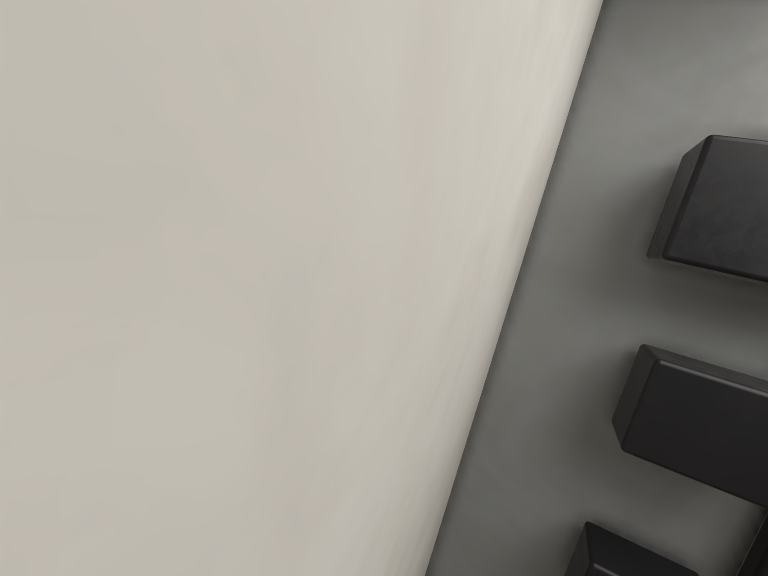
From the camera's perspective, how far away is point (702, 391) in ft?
2.730

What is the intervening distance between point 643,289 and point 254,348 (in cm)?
117.7

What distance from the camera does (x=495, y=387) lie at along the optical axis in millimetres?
1222

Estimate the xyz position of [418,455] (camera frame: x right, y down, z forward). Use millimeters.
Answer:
(45, 217, 498)

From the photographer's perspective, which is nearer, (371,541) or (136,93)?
(136,93)

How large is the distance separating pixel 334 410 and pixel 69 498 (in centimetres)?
13.1

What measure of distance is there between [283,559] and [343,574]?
161 mm

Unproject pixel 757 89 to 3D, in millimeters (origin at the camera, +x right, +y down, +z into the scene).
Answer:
(891, -474, 915)

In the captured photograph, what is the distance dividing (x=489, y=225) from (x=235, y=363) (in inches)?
15.89

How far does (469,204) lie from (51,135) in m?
0.317

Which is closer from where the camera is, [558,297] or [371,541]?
[371,541]

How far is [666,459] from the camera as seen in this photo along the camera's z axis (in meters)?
0.869

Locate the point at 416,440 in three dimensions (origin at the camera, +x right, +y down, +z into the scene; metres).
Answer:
(0.038, 0.181, 0.454)

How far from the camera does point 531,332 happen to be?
116.5 centimetres

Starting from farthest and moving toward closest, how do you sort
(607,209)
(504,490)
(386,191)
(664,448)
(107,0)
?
(504,490), (607,209), (664,448), (386,191), (107,0)

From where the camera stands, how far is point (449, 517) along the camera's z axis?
1.321 m

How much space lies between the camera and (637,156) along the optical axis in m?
1.022

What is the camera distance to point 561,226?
43.67 inches

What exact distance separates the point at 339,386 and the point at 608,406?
1.149m

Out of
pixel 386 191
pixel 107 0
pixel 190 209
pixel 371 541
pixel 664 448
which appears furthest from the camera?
pixel 664 448

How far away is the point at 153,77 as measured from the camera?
7.7cm

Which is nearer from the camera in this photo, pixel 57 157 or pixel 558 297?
pixel 57 157

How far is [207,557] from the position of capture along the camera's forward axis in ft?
0.467
